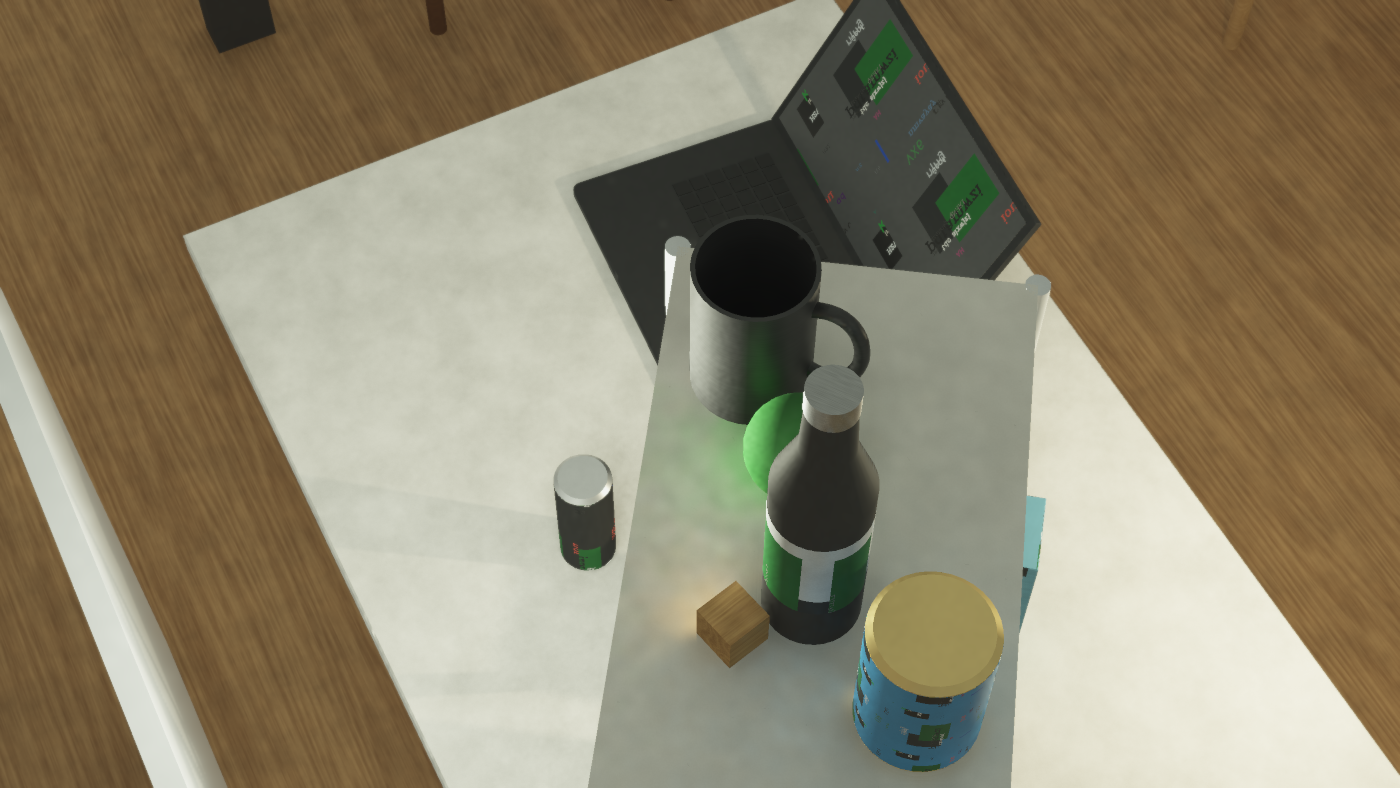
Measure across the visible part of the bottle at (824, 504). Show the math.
Real span ≈ 5.8 cm
Edges: (767, 501), (876, 508)
Span in the image = √((876 - 767)² + (508 - 501)²) = 109 px
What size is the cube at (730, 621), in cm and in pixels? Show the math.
Real span ≈ 3.8 cm
Edges: (711, 599), (754, 648)
Span in the image = √((754 - 711)² + (648 - 599)²) = 65 px
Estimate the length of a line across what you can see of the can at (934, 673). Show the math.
Real span ≈ 7.1 cm
Edges: (860, 658), (992, 685)
Span in the image = √((992 - 860)² + (685 - 658)²) = 135 px
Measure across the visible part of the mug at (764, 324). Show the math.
Real span ≈ 11.4 cm
Edges: (721, 222), (793, 392)
Span in the image = √((793 - 721)² + (392 - 222)²) = 185 px
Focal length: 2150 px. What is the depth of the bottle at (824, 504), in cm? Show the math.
Distance from the camera = focal length × real span / span in the image = 2150 × 5.8 / 109 = 114.4 cm
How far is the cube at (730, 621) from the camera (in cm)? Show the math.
Distance from the camera = focal length × real span / span in the image = 2150 × 3.8 / 65 = 125.7 cm
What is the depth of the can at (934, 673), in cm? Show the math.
Distance from the camera = focal length × real span / span in the image = 2150 × 7.1 / 135 = 113.1 cm
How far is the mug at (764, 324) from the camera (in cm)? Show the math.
Distance from the camera = focal length × real span / span in the image = 2150 × 11.4 / 185 = 132.5 cm
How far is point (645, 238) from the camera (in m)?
2.218
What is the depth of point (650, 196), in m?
2.247
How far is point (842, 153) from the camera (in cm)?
221.4
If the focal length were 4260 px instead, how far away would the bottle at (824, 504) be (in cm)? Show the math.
Distance from the camera = focal length × real span / span in the image = 4260 × 5.8 / 109 = 226.7 cm
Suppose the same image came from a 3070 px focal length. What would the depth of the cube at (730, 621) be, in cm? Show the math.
Distance from the camera = focal length × real span / span in the image = 3070 × 3.8 / 65 = 179.5 cm
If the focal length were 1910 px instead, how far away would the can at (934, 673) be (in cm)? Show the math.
Distance from the camera = focal length × real span / span in the image = 1910 × 7.1 / 135 = 100.5 cm
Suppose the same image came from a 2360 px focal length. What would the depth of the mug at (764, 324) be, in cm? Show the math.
Distance from the camera = focal length × real span / span in the image = 2360 × 11.4 / 185 = 145.4 cm
